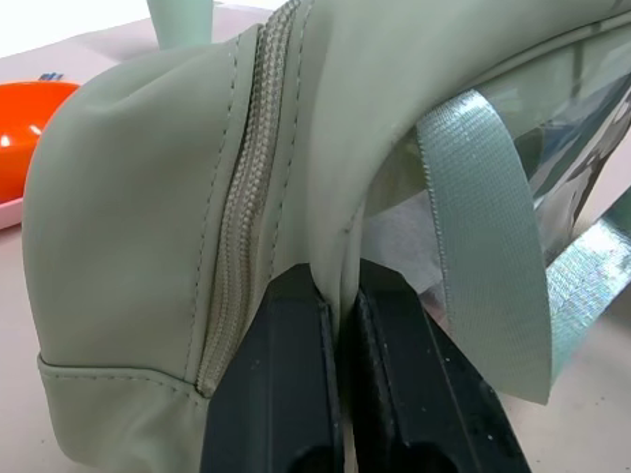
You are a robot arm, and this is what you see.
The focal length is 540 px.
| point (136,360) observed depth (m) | 0.13 |
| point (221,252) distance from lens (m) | 0.11 |
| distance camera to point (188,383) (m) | 0.12 |
